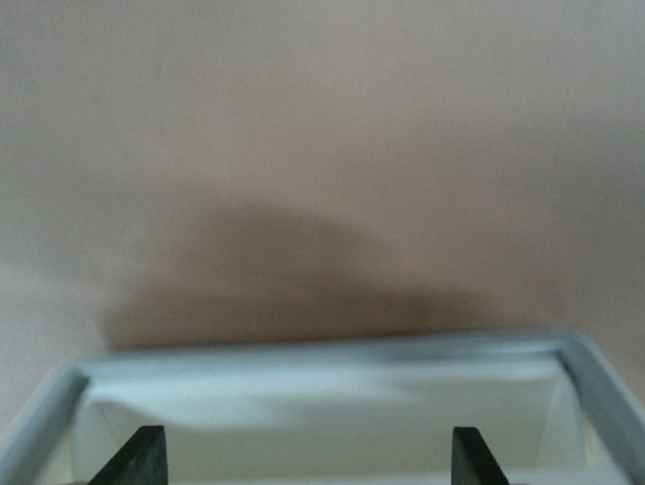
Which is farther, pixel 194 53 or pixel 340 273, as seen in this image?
pixel 340 273

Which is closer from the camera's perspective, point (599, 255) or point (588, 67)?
point (588, 67)

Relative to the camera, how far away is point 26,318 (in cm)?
27.0

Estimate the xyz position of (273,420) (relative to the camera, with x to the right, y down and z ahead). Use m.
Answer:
(-0.027, 0.098, 0.263)

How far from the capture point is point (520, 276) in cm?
23.9

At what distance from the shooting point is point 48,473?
0.217 meters

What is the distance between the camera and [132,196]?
0.760 feet

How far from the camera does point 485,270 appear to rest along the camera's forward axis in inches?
9.41

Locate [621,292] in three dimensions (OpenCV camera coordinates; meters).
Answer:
(0.153, 0.026, 0.240)

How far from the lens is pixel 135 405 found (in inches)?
10.20

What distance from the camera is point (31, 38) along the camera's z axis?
0.202 metres

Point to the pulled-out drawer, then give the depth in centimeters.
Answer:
(325, 364), 25.2 centimeters

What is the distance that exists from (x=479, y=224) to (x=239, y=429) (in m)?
0.169

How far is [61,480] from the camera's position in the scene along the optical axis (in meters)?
0.224

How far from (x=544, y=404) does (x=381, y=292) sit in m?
0.106

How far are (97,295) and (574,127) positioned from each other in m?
0.245

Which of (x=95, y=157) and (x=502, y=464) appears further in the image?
(x=502, y=464)

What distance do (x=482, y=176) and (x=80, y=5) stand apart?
177 mm
